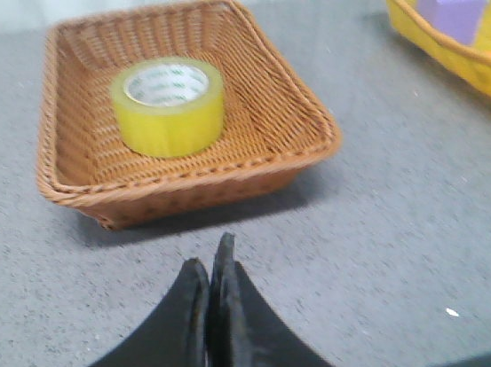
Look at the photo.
**Question:** Does the yellow tape measure less than 200 millimeters in width?
A) Yes
B) No
**Answer:** A

**Question:** Considering the location of the yellow tape at (167, 97), what displacement along the camera's left/right, up/down and forward/back would the yellow basket at (471, 62) need to reach it?
A) 324 millimeters to the right, 33 millimeters up, 16 millimeters forward
B) 324 millimeters to the right, 33 millimeters down, 16 millimeters forward
C) 324 millimeters to the left, 33 millimeters down, 16 millimeters forward
D) 324 millimeters to the left, 33 millimeters up, 16 millimeters forward
**Answer:** C

**Question:** Which way must the purple cube box at (455, 18) move to reach the yellow tape, left or right?
A) right
B) left
**Answer:** B

**Question:** Ignoring left and right, is the purple cube box at (455, 18) up or down from the yellow tape in the picture?
A) down
B) up
**Answer:** B

